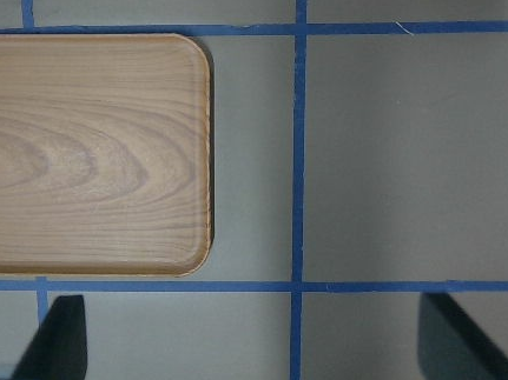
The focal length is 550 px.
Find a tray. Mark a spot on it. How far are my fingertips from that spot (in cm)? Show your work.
Where the fingertips would meet: pixel (248, 307), depth ≈ 16.0 cm
Tray: pixel (33, 153), depth ≈ 50.5 cm
Forward = object depth − fingertip depth = 50.5 − 16.0 = 34.5 cm
Right of the fingertips ≈ -17.2 cm
Down from the fingertips ≈ -1.9 cm
Total distance = √(forward² + right² + down²) = √(34.5² + (-17.2)² + (-1.9)²) = 38.6 cm
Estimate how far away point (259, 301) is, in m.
0.520
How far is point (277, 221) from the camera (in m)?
0.509
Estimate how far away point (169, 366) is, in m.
0.531
